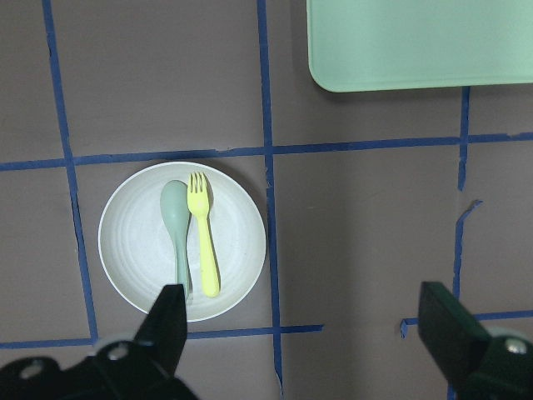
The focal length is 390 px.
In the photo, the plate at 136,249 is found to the left of the gripper.
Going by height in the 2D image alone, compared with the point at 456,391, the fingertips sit higher.
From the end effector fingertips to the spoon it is 32.9 centimeters.
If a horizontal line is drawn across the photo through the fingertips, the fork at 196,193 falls above it.
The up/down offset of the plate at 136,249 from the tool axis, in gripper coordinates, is 9.0 centimeters down.
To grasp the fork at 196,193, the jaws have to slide left.
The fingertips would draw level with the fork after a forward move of 29.7 centimeters.
